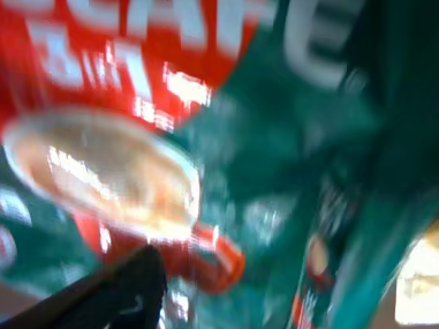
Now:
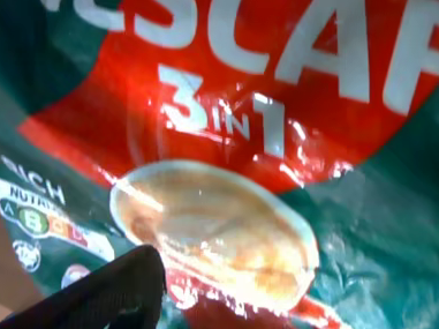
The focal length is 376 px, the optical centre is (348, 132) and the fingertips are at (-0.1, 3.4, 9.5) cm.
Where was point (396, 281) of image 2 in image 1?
[260, 198]
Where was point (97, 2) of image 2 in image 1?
out of view
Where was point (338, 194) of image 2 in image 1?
[201, 129]
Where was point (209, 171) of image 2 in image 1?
[90, 118]
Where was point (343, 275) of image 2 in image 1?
[223, 200]
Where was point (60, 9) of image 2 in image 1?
out of view
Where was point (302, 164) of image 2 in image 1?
[167, 105]
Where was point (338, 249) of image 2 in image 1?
[212, 178]
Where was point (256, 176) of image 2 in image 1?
[131, 119]
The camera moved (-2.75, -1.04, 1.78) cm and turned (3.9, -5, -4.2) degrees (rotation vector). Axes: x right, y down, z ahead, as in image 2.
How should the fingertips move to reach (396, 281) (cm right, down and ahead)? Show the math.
Same point in image 1: (260, 198)
Lens distortion: small
Corrected for the turn = (260, 198) rotated by (-3.9, 5, 4.2) degrees = (288, 218)
Disparity in x = 288 - 396 = -108 px
Pixels from centre = 288 - 348 = -60 px
Depth = (focal length * move right - pixels from centre * move ahead) / disparity = (376 * (-2.75) - (-60) * 1.78) / (-108) = (-1034 - (-106.8)) / (-108) = -927.2 / (-108) = 8.6 cm
Right of the camera = (x - centre x) * depth / focal length = (396 - 348) * 8.6 / 376 = 1.1 cm
Down from the camera = (y - centre y) * depth / focal length = (281 - 132) * 8.6 / 376 = 3.4 cm
Offset = (right, down, depth) - fingertips = (1.1, 3.4, 8.6) - (-0.1, 3.4, 9.5) = (1.2, 0.0, -0.9) cm
Would closing now pinch that exact spot? yes
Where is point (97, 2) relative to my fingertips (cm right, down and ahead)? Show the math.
Same point in image 1: out of view, so can't triangulate
Depth: about 8.1 cm
Right of the camera = (x - centre x) * depth / focal length = (97 - 348) * 8.1 / 376 = -5.4 cm
Down from the camera = (y - centre y) * depth / focal length = (2 - 132) * 8.1 / 376 = -2.8 cm
Offset = (right, down, depth) - fingertips = (-5.4, -2.8, 8.1) - (-0.1, 3.4, 9.5) = (-5.3, -6.2, -1.4) cm
Would closing now pinch that exact spot? no
